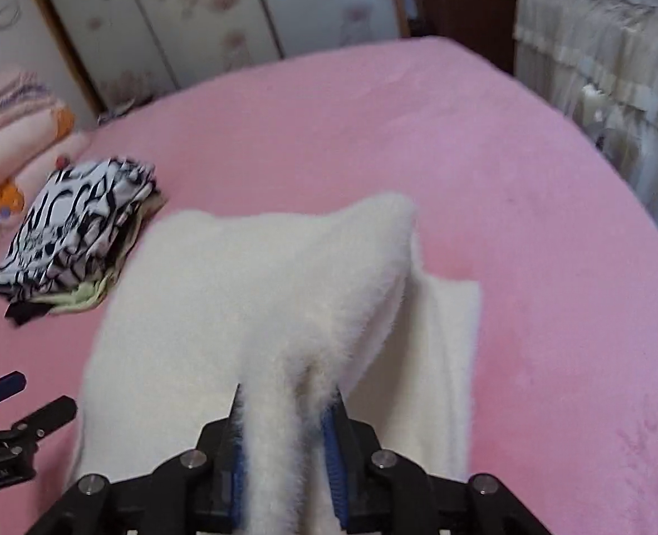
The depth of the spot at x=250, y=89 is 923mm.
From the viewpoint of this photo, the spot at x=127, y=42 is 1526mm away.
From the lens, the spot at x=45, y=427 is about 136mm away.
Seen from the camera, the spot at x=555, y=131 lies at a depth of 438mm.
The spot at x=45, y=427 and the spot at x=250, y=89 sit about 1016mm from each other.
